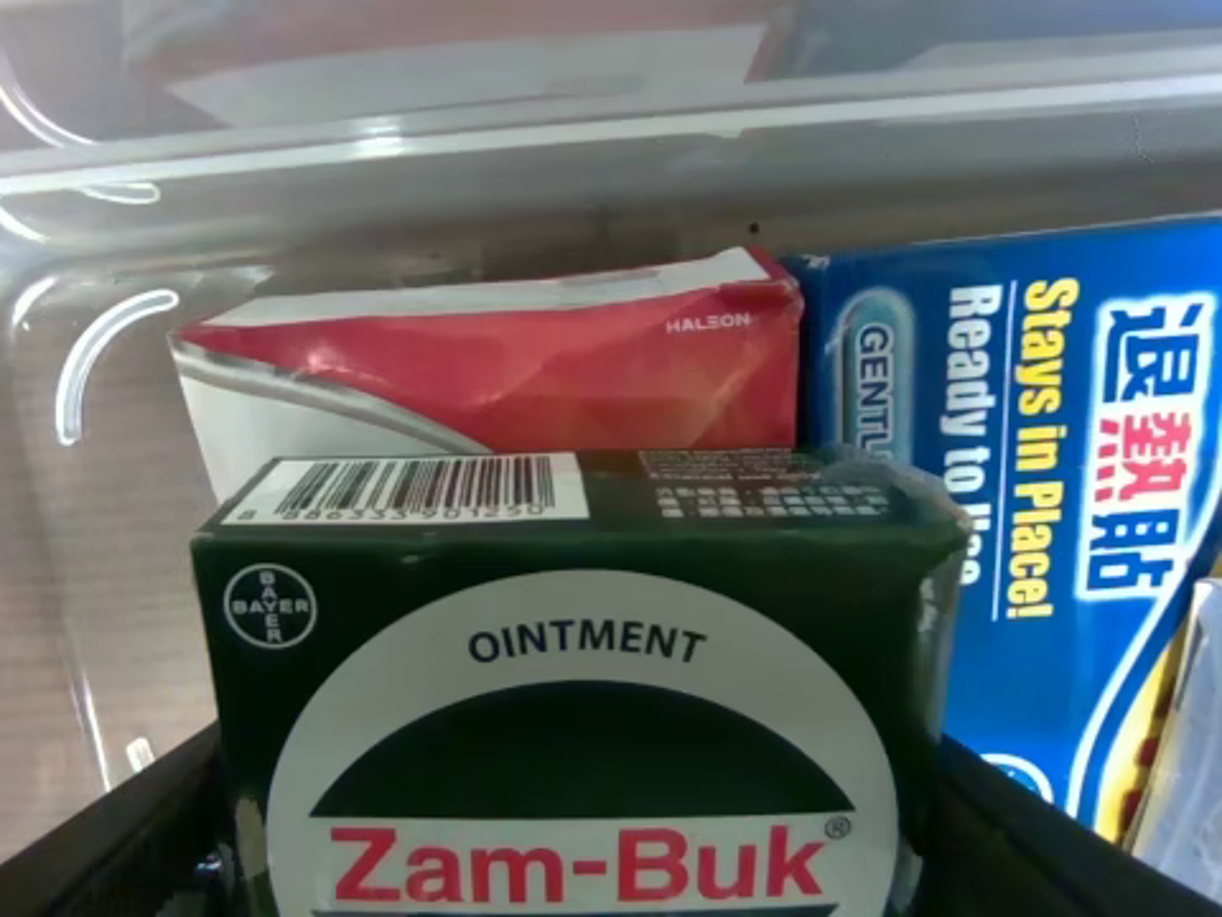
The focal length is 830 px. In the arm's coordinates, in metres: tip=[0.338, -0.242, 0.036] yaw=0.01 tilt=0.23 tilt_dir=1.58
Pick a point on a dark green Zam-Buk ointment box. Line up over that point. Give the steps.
Dark green Zam-Buk ointment box: at (579, 689)
Where the gripper would land: (535, 753)
Offset right in the picture ≈ 0.004 m
Offset up in the picture ≈ 0.021 m
Picture right, in the arm's axes = (cos(yaw), sin(yaw)) = (cos(0.01), sin(0.01)) = (1.000, 0.010)
Picture up, in the arm's axes = (-sin(yaw), cos(yaw)) = (-0.010, 1.000)
Move = offset right × picture right + offset up × picture up = 0.004 × (1.000, 0.010) + 0.021 × (-0.010, 1.000) = (0.004, 0.021) m
Target = tip + move = (0.338, -0.242) + (0.004, 0.021) = (0.342, -0.221) m
Distance to move = √(0.004² + 0.021²) = 0.021 m
Lined up before moving (within 0.02 m)? 0.021 ≥ 0.02, so no
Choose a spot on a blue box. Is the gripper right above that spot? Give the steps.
Blue box: at (1101, 513)
Where the gripper would land: (535, 753)
Offset right in the picture ≈ 0.066 m
Offset up in the picture ≈ 0.026 m
Picture right, in the arm's axes = (cos(yaw), sin(yaw)) = (cos(0.01), sin(0.01)) = (1.000, 0.010)
Picture up, in the arm's axes = (-sin(yaw), cos(yaw)) = (-0.010, 1.000)
Move = offset right × picture right + offset up × picture up = 0.066 × (1.000, 0.010) + 0.026 × (-0.010, 1.000) = (0.066, 0.027) m
Target = tip + move = (0.338, -0.242) + (0.066, 0.027) = (0.404, -0.215) m
Distance to move = √(0.066² + 0.027²) = 0.071 m
Lined up (within 0.02 m)? 0.071 ≥ 0.02, so no
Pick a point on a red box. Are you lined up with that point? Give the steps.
Red box: at (492, 370)
Where the gripper would land: (535, 753)
Offset right in the picture ≈ -0.005 m
Offset up in the picture ≈ 0.043 m
Picture right, in the arm's axes = (cos(yaw), sin(yaw)) = (cos(0.01), sin(0.01)) = (1.000, 0.010)
Picture up, in the arm's axes = (-sin(yaw), cos(yaw)) = (-0.010, 1.000)
Move = offset right × picture right + offset up × picture up = -0.005 × (1.000, 0.010) + 0.043 × (-0.010, 1.000) = (-0.005, 0.043) m
Target = tip + move = (0.338, -0.242) + (-0.005, 0.043) = (0.333, -0.199) m
Distance to move = √((-0.005)² + 0.043²) = 0.043 m
Lined up (within 0.02 m)? 0.043 ≥ 0.02, so no
